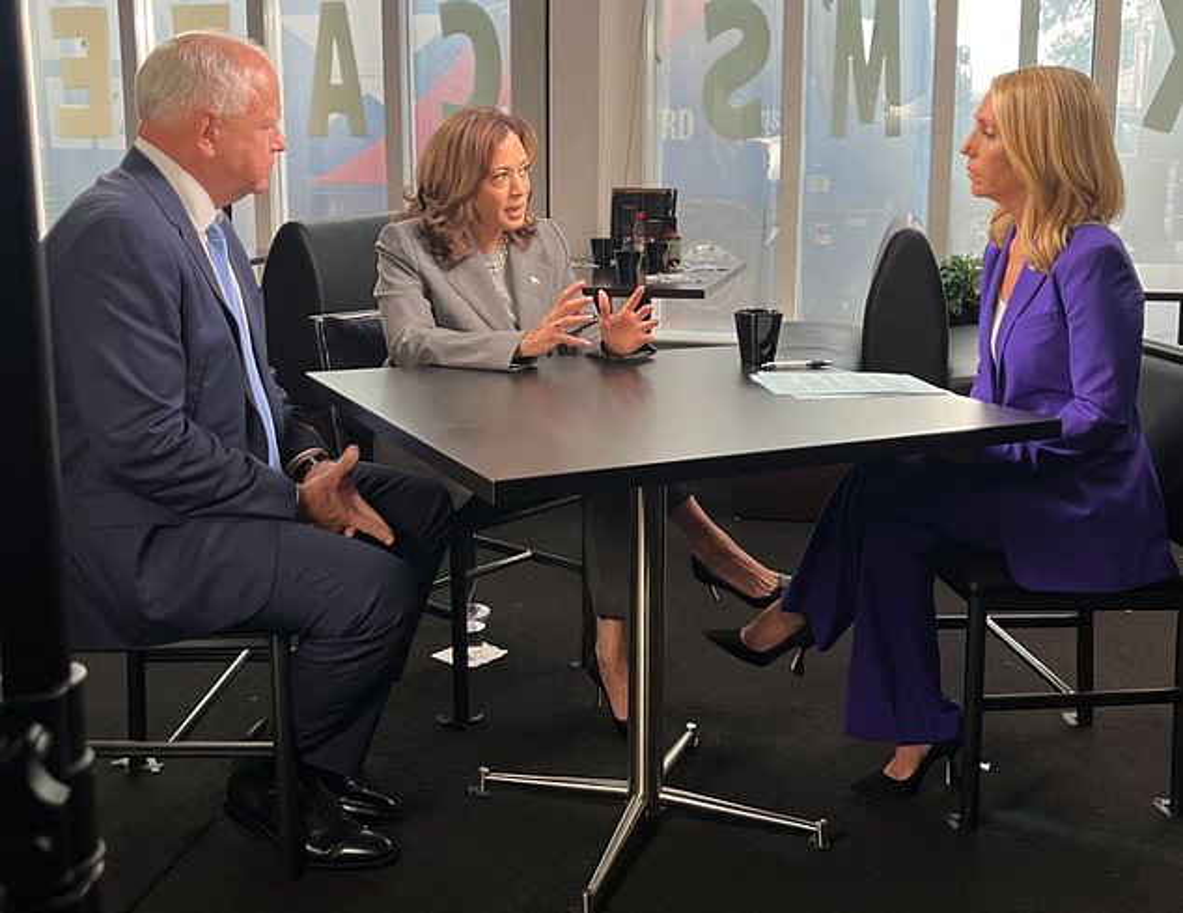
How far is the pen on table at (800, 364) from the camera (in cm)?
254.7
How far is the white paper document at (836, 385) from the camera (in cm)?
228.3
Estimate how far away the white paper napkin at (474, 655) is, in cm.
321.1
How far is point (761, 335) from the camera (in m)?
2.516
